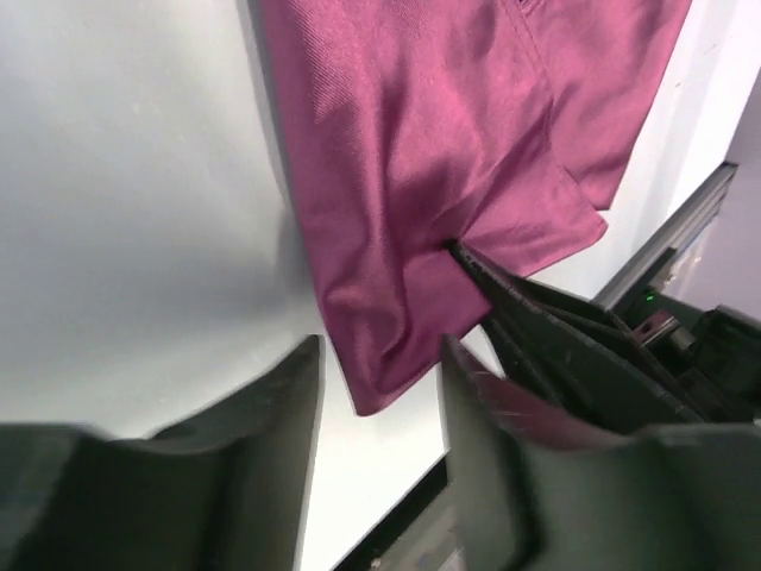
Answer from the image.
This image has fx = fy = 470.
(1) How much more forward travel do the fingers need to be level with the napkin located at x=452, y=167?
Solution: 5.4 cm
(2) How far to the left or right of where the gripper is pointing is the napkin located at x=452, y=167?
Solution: Right 2.7 cm
